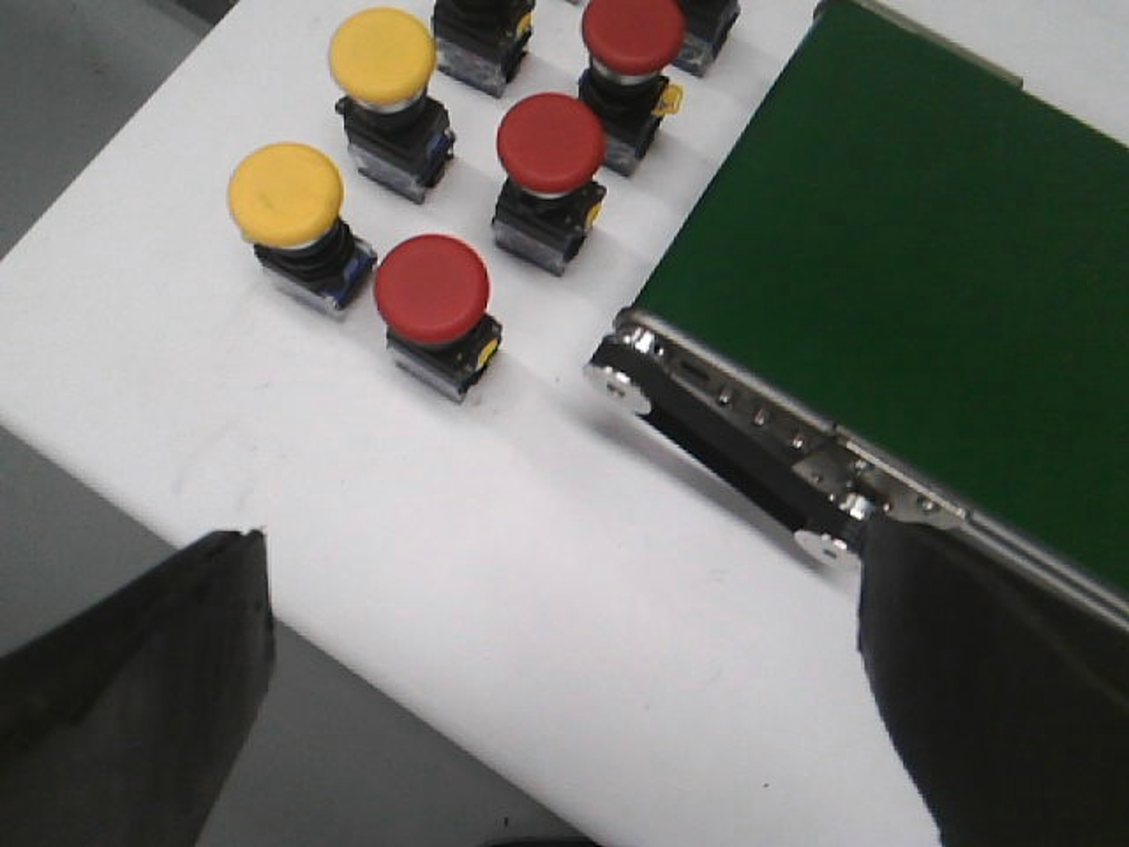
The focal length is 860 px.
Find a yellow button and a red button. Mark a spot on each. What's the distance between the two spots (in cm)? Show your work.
Yellow button: pixel (284, 189), depth: about 29.2 cm
Red button: pixel (551, 136), depth: about 30.2 cm
Gap in the image plane: about 9.2 cm
Depth gap = 30.2 - 29.2 = 1.0 cm
Total distance = sqrt(gap in the image plane^2 + depth gap^2) = sqrt(9.2^2 + 1.0^2) = 9.3 cm
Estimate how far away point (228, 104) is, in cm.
38.4
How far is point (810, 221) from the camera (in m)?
0.305
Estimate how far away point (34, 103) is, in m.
1.223
